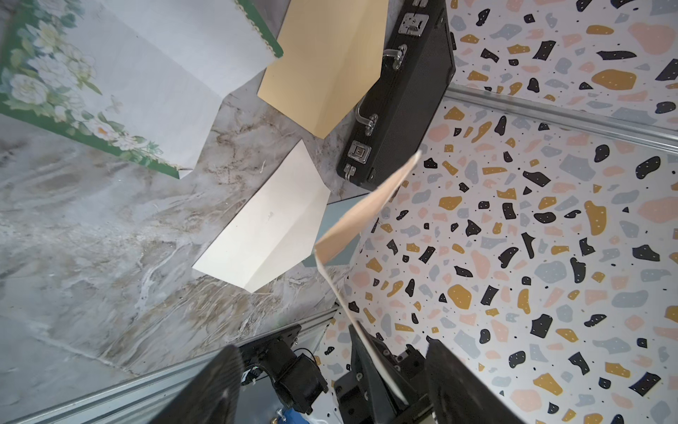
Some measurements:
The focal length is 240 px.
The estimated depth of point <179, 98> from the camera is 212 mm.
The estimated depth of point <155, 22> from the camera is 179 mm.
The estimated depth of point <377, 387> from the camera is 205 mm.
The estimated depth of point <367, 15> from the camera is 322 mm.
